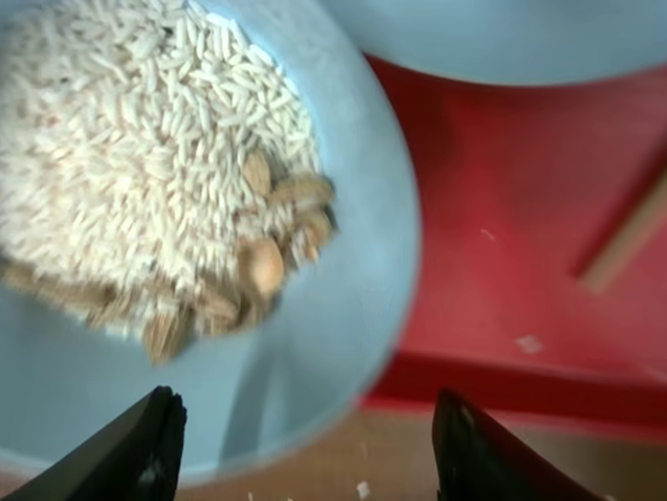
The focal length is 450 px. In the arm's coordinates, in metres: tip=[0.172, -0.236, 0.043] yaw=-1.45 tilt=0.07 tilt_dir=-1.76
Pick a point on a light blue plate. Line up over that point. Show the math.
Light blue plate: at (507, 42)
Spot straight below the gripper: (294, 278)
Gap right in the image ≈ 0.053 m
Gap up in the image ≈ 0.069 m
Image right, in the arm's axes = (cos(yaw), sin(yaw)) = (cos(-1.45), sin(-1.45)) = (0.121, -0.993)
Image up, in the arm's axes = (-sin(yaw), cos(yaw)) = (0.993, 0.121)
Move = gap right × image right + gap up × image up = 0.053 × (0.121, -0.993) + 0.069 × (0.993, 0.121) = (0.075, -0.044) m
Target = tip + move = (0.172, -0.236) + (0.075, -0.044) = (0.247, -0.280) m
Length of the move = √(0.075² + (-0.044)²) = 0.087 m
Lined up to begin with (within 0.02 m)? 0.087 ≥ 0.02, so no
